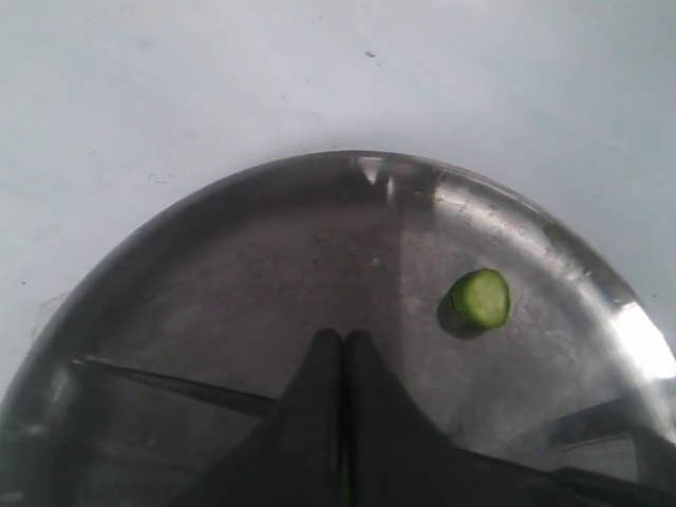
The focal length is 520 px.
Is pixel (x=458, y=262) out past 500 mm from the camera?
No.

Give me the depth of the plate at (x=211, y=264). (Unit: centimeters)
About 20.0 cm.

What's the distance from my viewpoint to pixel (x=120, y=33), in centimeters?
About 23.1 cm.

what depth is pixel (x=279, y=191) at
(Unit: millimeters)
About 214 mm.

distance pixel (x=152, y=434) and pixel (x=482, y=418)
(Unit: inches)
About 4.8 in.

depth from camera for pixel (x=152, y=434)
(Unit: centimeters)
About 17.5 cm.

